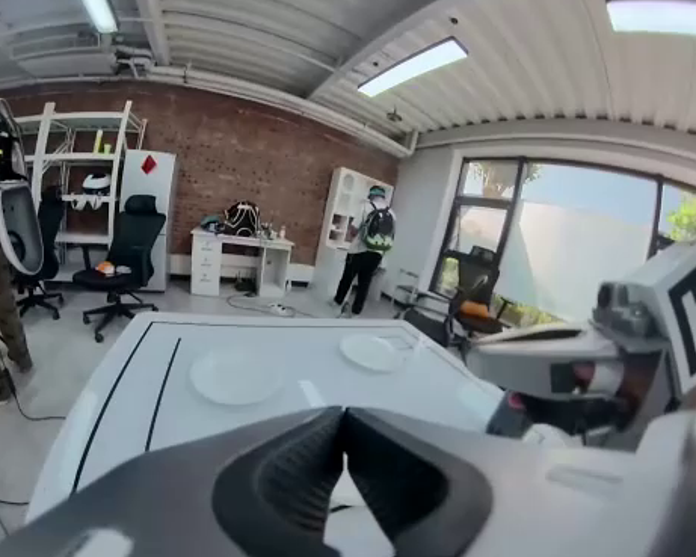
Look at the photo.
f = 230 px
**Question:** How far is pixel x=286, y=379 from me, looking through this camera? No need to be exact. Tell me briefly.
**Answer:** 0.4 m.

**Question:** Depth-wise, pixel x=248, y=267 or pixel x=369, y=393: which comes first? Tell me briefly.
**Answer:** pixel x=369, y=393

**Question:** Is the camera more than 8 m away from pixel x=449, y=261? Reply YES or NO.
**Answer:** NO.

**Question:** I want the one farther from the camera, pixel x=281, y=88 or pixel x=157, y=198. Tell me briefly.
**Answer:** Pixel x=281, y=88 sits farther back.

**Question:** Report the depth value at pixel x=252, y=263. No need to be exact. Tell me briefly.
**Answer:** Looks like 3.0 m.

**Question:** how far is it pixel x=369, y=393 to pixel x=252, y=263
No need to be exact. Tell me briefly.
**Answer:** Estimated: 3.0 m.

